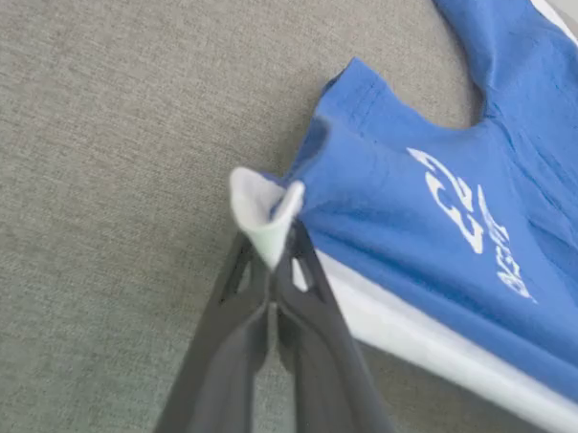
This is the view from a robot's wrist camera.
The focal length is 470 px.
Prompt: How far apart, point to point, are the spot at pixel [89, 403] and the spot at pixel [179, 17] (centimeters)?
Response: Around 14.6 cm.

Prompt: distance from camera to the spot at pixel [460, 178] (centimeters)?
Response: Around 19.8 cm.

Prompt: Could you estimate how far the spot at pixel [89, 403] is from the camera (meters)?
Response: Around 0.134 m.

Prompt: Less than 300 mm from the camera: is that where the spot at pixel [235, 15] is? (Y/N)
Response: Y.

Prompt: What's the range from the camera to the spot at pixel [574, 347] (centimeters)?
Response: Around 18.1 cm.

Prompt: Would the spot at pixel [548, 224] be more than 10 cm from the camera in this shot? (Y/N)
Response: Y.

